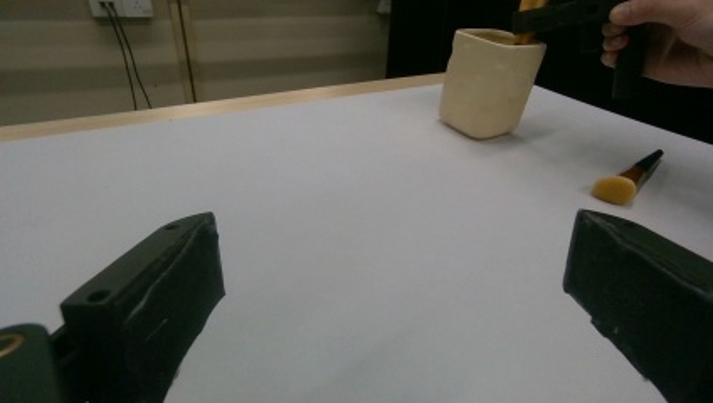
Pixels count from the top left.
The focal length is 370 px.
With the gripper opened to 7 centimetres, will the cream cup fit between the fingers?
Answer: no
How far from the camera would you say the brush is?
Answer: 34.1 centimetres
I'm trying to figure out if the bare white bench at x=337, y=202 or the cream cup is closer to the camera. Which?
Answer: the bare white bench
